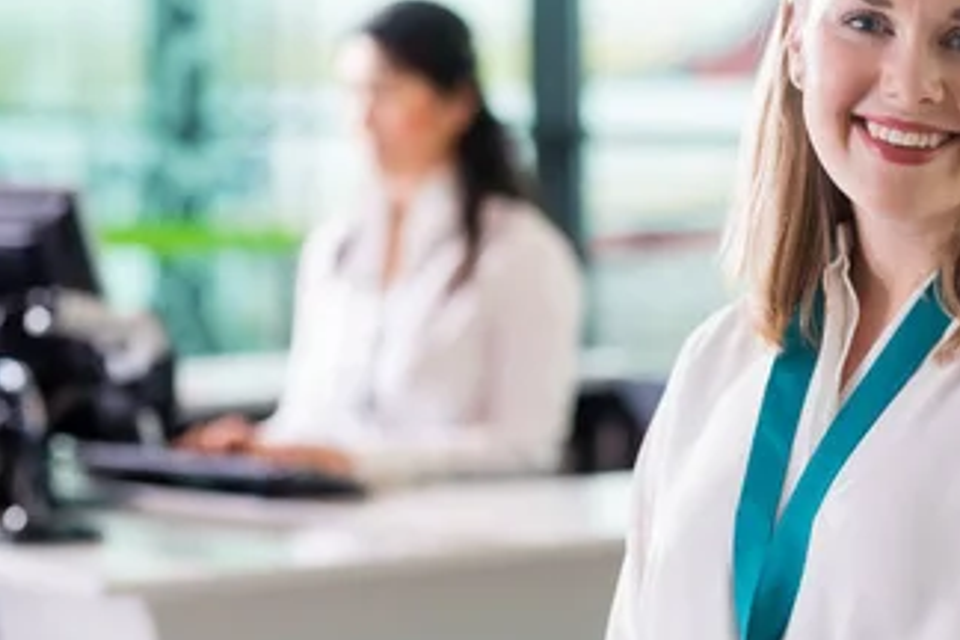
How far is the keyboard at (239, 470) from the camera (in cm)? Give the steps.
Opposite edges: (78, 456), (365, 488)
Actual size ≈ 40.0 cm
Apparent size = sqrt((365 - 78)^2 + (488 - 456)^2) = 289 px
Focal length ≈ 3090 px
Depth = focal length * actual size / apparent size = 3090 * 40.0 / 289 = 427.7 cm
